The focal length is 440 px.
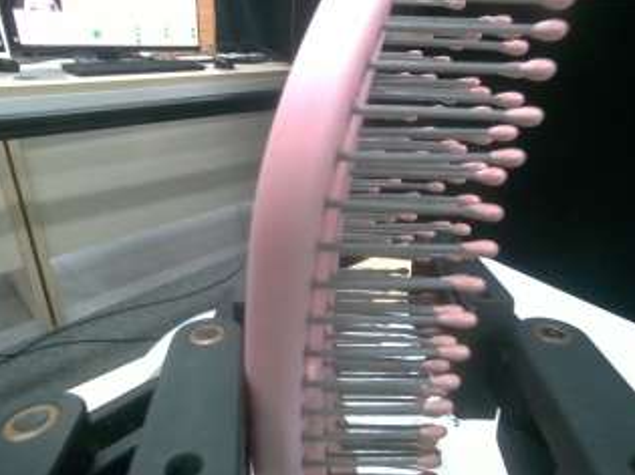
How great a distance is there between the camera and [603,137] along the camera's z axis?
2.826 ft

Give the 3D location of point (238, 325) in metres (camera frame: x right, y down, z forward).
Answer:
(-0.015, 0.017, 0.085)

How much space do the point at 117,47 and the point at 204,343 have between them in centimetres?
163.5

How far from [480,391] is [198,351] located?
0.170 feet

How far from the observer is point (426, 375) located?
0.076 metres

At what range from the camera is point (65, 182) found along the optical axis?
1.216 m

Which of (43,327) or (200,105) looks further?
(43,327)

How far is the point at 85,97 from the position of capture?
0.987 m

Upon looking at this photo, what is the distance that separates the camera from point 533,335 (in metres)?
0.071

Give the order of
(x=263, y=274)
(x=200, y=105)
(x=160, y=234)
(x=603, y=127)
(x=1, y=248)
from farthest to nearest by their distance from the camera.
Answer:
(x=160, y=234), (x=1, y=248), (x=200, y=105), (x=603, y=127), (x=263, y=274)

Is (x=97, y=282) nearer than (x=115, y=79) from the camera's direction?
No

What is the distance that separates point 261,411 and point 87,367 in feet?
4.521

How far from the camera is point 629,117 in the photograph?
2.718 feet

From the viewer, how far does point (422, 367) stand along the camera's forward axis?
7.6 centimetres

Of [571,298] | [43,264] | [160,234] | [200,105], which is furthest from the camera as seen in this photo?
[160,234]

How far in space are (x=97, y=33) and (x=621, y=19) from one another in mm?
1408

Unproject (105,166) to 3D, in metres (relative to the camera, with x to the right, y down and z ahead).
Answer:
(-0.626, -0.212, 1.276)

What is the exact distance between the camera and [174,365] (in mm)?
66

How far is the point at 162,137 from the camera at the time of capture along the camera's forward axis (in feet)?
4.471

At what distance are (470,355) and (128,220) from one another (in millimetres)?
1458

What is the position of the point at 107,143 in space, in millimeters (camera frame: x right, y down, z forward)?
(-610, -273, 1254)

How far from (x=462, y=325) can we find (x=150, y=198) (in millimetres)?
1461
